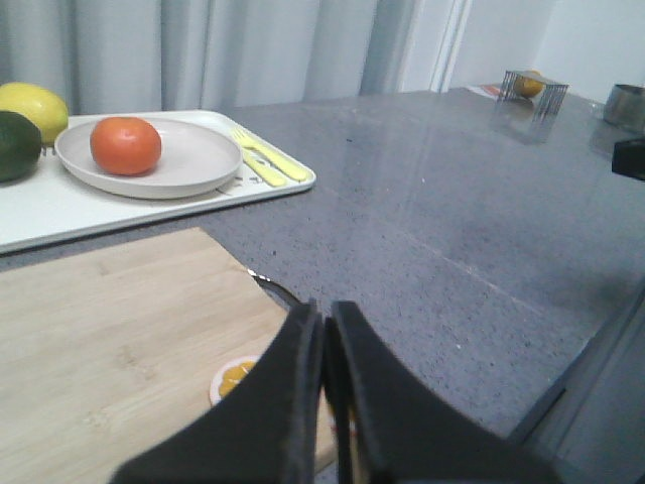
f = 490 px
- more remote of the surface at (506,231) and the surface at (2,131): the surface at (506,231)
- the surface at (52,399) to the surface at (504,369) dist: 30.8 centimetres
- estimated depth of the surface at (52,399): 27.4 centimetres
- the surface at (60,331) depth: 31.8 centimetres
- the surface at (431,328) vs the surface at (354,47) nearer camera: the surface at (431,328)
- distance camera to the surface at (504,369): 38.3 centimetres
